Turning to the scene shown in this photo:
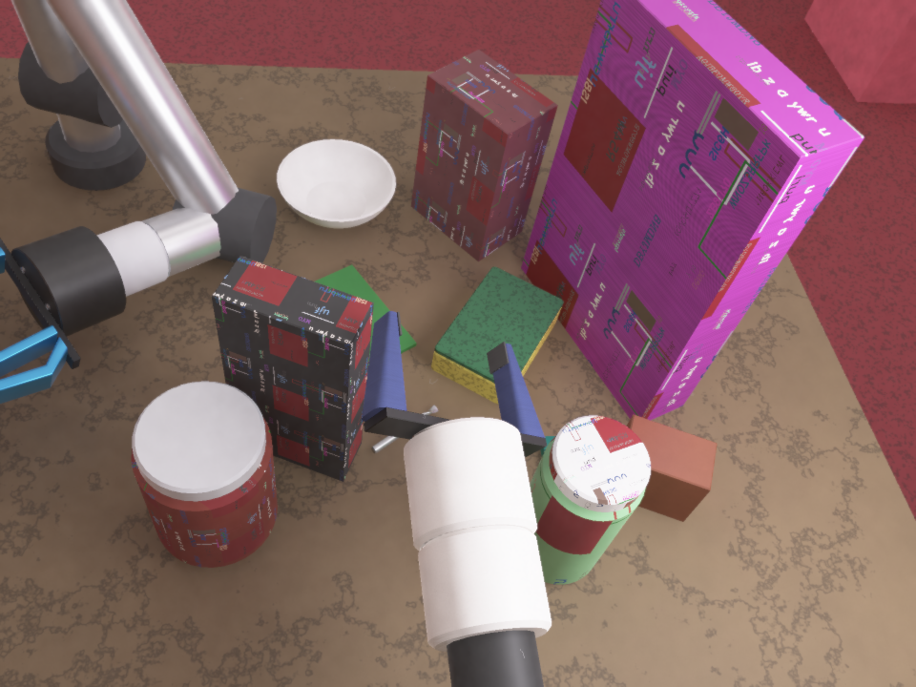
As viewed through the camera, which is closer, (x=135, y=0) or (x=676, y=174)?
(x=676, y=174)

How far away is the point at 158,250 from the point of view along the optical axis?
0.656 meters

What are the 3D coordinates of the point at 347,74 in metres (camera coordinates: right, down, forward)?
(-0.125, -0.305, 0.938)

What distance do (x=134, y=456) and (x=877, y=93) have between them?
108.80 inches

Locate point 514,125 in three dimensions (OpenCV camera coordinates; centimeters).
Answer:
(4.7, -17.9, 67.9)

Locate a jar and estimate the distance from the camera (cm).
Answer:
[206, 472], 50.3 cm

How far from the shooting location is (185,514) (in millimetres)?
513

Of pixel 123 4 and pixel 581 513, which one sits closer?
pixel 581 513

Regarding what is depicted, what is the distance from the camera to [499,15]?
267.2 centimetres

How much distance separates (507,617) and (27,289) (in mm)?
435

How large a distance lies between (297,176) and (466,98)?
207 mm

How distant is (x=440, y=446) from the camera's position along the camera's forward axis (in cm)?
45.3

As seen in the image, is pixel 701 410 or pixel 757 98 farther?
pixel 701 410

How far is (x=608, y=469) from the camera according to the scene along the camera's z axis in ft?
1.707

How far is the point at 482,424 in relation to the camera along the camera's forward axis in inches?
18.03

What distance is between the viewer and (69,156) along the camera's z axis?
2.488 ft

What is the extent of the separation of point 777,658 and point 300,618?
349 millimetres

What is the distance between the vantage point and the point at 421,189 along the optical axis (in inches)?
31.49
